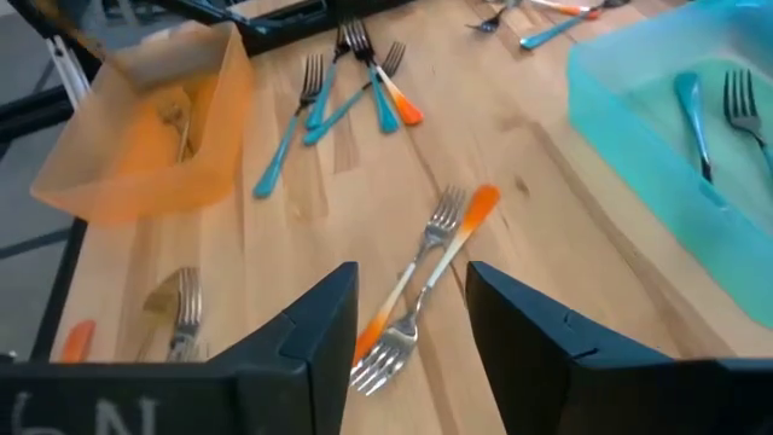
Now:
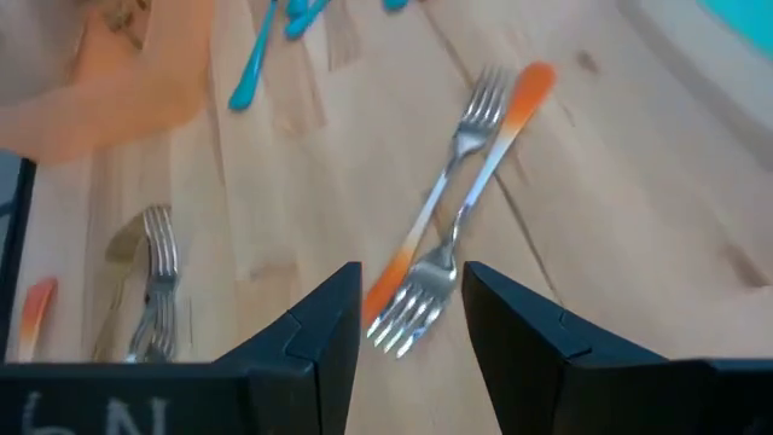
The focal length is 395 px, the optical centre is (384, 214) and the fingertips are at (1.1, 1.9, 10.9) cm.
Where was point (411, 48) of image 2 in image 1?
[397, 164]
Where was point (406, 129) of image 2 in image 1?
[388, 225]
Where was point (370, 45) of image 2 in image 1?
[367, 157]
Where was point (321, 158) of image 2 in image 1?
[322, 241]
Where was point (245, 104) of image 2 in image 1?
[266, 193]
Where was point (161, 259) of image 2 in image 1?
[187, 311]
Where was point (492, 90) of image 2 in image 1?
[453, 201]
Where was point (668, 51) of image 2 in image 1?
[578, 186]
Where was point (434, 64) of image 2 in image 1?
[413, 177]
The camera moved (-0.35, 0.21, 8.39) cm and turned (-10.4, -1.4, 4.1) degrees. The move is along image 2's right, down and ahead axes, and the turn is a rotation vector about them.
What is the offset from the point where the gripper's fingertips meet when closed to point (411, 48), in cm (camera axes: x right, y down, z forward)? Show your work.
Same point in image 1: (397, 164)
Lens distortion: small
Without the rotation = (397, 164) rotated by (10.4, 1.4, -4.1) degrees = (401, 87)
Disparity in y = 87 - 48 = 39 px
Pixels from centre = 87 - 214 = -127 px
Depth = (focal length * move down - pixels from centre * move ahead) / disparity = (395 * 0.21 - (-127) * 8.39) / 39 = (82.95 - (-1065.53)) / 39 = 1148.48 / 39 = 29.4 cm
Right of the camera = (x - centre x) * depth / focal length = (411 - 384) * 29.4 / 395 = 2.0 cm
Down from the camera = (y - centre y) * depth / focal length = (48 - 214) * 29.4 / 395 = -12.4 cm
Offset = (right, down, depth) - fingertips = (2.0, -12.4, 29.4) - (1.1, 1.9, 10.9) = (0.9, -14.3, 18.5) cm
If I closed now, would that point be between the fingertips? no
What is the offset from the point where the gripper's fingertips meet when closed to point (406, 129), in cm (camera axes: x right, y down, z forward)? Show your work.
Same point in image 1: (388, 225)
Lens distortion: small
Without the rotation = (388, 225) rotated by (10.4, 1.4, -4.1) degrees = (396, 152)
Disparity in y = 152 - 129 = 23 px
Pixels from centre = 152 - 214 = -62 px
Depth = (focal length * move down - pixels from centre * move ahead) / disparity = (395 * 0.21 - (-62) * 8.39) / 23 = (82.95 - (-520.18)) / 23 = 603.13 / 23 = 26.2 cm
Right of the camera = (x - centre x) * depth / focal length = (406 - 384) * 26.2 / 395 = 1.5 cm
Down from the camera = (y - centre y) * depth / focal length = (129 - 214) * 26.2 / 395 = -5.6 cm
Offset = (right, down, depth) - fingertips = (1.5, -5.6, 26.2) - (1.1, 1.9, 10.9) = (0.4, -7.5, 15.3) cm
If I closed now, would that point be between the fingertips? no
